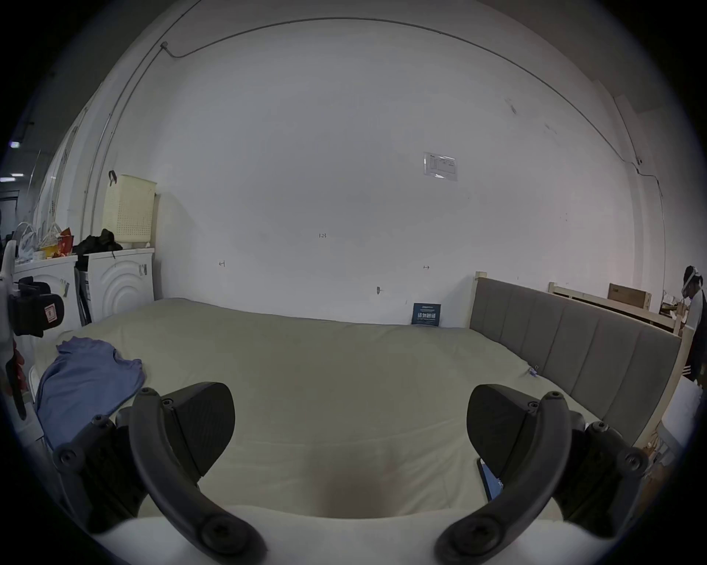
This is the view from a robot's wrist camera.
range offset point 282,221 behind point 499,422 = 106.5 centimeters
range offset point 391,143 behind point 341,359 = 35.6 centimeters
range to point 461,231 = 114.6 centimeters
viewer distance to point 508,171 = 108.6 centimeters
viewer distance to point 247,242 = 113.4 centimeters
